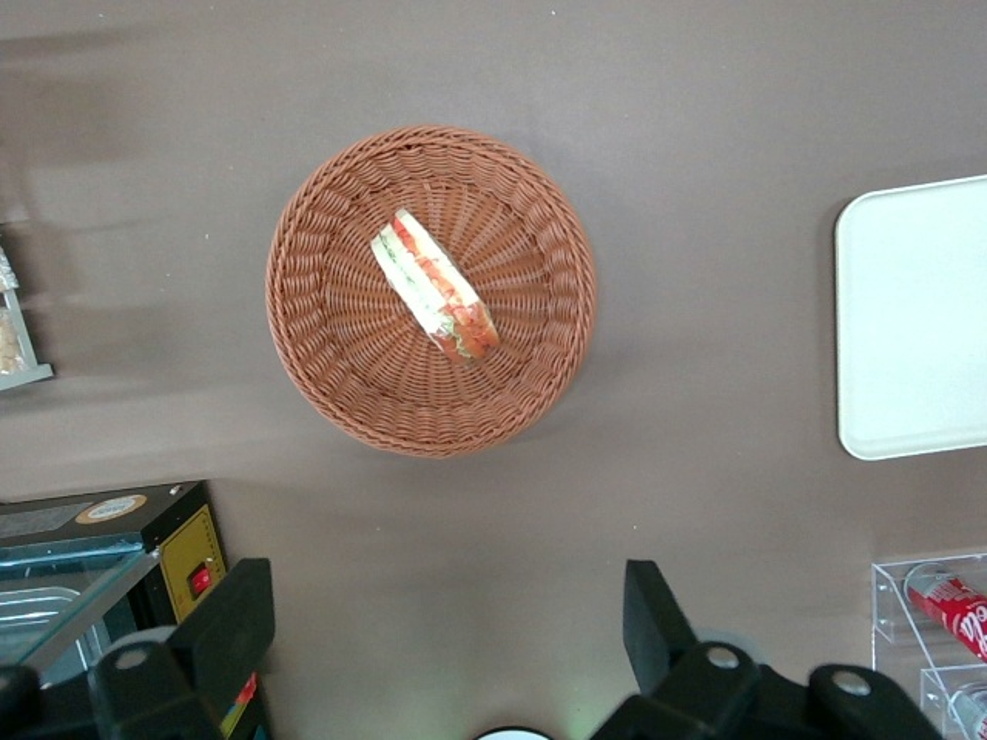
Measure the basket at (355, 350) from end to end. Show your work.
Physical span: about 29.1 cm
Edge pixels: (431, 127), (431, 457)
Apparent span = 457 - 127 = 330 px
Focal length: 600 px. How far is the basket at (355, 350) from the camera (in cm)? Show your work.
Depth = focal length * physical span / apparent span = 600 * 29.1 / 330 = 52.9 cm
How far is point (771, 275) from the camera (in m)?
0.573
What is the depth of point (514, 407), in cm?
57.1
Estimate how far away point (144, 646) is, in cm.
11.1
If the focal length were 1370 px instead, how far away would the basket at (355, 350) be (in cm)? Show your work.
Depth = focal length * physical span / apparent span = 1370 * 29.1 / 330 = 120.8 cm
